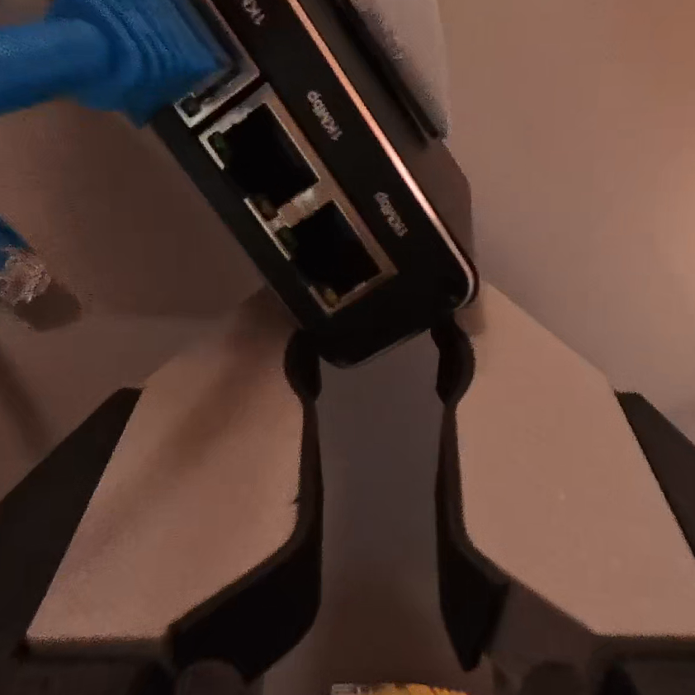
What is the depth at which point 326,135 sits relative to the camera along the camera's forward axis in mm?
88

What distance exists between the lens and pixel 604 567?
0.070m

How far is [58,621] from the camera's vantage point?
2.64 inches

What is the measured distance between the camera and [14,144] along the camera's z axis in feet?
0.622

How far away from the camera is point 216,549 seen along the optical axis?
0.073 m

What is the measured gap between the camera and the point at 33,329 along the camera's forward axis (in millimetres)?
181

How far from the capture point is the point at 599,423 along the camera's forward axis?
0.289 ft

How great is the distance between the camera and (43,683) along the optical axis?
62mm
